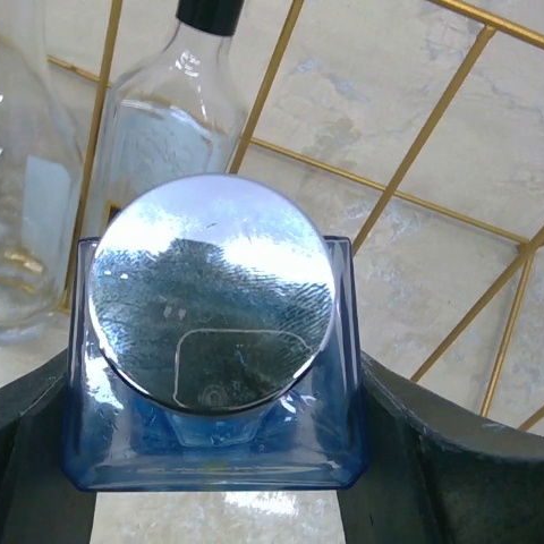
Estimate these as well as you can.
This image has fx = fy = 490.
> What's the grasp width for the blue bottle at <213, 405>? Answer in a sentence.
It's about 5.9 cm across.
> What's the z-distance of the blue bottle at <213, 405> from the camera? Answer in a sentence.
It's roughly 8.5 cm from the lens.
